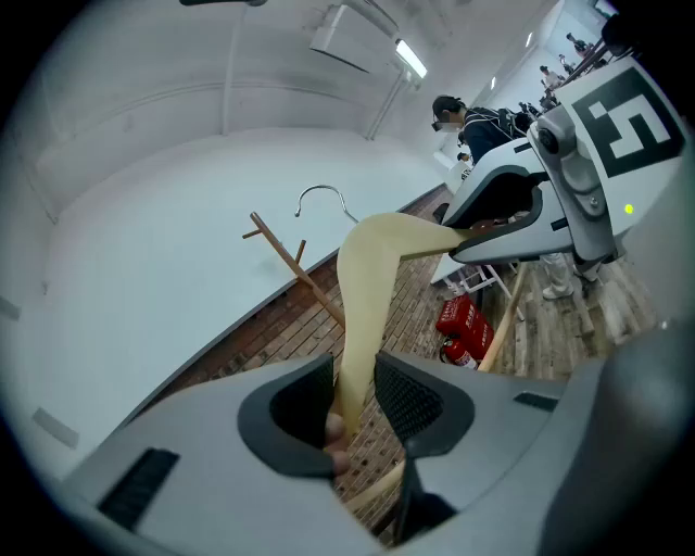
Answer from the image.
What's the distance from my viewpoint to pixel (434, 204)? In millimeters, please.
2277 mm
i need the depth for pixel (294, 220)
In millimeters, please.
913 mm
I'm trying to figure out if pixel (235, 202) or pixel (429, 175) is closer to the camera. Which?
pixel (235, 202)
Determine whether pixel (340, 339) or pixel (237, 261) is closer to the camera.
pixel (237, 261)
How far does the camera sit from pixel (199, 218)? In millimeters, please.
677 mm
